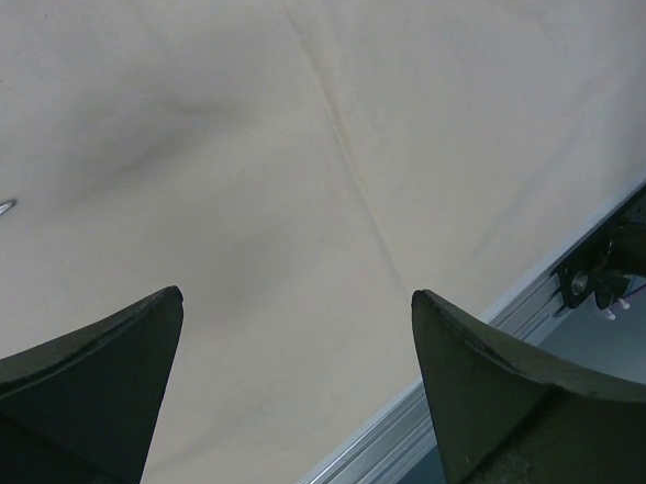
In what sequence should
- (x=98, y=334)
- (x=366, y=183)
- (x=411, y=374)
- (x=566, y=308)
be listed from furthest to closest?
(x=566, y=308) → (x=411, y=374) → (x=366, y=183) → (x=98, y=334)

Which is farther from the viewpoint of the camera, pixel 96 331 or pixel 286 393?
pixel 286 393

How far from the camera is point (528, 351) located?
9.1 cm

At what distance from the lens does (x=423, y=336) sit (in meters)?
0.14

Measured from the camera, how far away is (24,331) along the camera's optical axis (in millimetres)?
246

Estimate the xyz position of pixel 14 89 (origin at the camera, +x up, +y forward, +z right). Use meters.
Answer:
(0.079, 0.218, -0.160)

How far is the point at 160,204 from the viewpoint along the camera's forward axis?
268mm

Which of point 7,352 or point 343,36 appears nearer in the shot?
point 7,352

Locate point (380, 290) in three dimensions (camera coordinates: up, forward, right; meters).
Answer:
(-0.042, 0.373, 0.049)

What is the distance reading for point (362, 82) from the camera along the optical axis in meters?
0.32

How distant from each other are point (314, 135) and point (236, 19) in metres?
0.09

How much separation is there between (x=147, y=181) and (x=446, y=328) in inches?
8.35

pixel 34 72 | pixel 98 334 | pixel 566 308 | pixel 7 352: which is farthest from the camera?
pixel 566 308

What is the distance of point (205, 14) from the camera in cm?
25.5

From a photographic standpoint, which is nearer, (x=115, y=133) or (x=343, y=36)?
(x=115, y=133)

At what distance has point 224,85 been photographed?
27.0 centimetres

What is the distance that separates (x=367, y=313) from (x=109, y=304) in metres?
0.20

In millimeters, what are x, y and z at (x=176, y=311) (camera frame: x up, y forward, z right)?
(-23, 141, -49)

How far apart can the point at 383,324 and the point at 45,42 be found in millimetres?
313

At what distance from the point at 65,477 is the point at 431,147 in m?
0.34

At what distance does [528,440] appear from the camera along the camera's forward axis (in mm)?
70

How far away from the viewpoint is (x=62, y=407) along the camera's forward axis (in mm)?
77

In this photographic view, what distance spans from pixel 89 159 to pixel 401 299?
26.9cm
